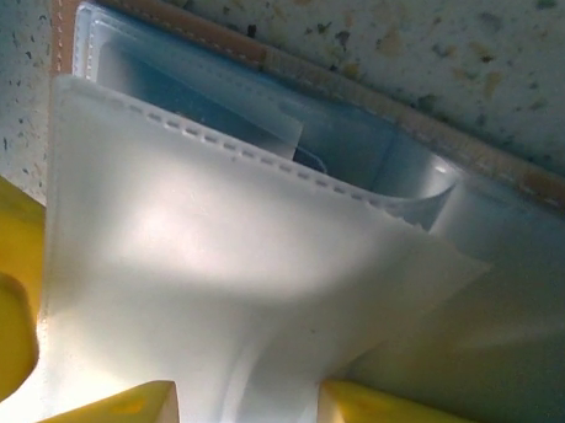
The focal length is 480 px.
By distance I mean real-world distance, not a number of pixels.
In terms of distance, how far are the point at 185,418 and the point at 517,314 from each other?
0.077 metres

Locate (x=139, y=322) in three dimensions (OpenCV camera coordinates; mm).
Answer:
(-32, 25, 106)

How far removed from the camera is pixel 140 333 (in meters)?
0.107

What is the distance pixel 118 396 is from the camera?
79 mm

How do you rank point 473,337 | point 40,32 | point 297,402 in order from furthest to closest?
1. point 40,32
2. point 297,402
3. point 473,337

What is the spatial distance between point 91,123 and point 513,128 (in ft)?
0.237

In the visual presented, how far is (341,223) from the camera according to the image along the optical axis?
0.077 m

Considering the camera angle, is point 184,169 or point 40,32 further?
point 40,32

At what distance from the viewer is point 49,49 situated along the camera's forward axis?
0.120m

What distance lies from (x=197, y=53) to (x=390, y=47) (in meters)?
0.037

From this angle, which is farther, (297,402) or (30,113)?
(30,113)

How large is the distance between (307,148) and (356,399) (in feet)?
0.140

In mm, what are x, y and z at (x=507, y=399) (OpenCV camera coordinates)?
(34, 28, 74)

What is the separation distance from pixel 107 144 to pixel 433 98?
0.059 metres

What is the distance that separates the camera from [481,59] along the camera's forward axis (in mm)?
66

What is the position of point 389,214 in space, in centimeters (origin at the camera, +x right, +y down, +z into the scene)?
(1.6, 0.1, 7.4)

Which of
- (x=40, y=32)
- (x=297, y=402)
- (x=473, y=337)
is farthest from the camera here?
(x=40, y=32)

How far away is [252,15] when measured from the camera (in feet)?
0.275

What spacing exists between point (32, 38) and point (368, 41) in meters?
0.095

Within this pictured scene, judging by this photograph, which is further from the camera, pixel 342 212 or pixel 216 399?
pixel 216 399

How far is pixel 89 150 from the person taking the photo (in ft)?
0.310

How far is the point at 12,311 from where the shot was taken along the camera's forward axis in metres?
0.057

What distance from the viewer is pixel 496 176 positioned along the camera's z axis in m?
0.067
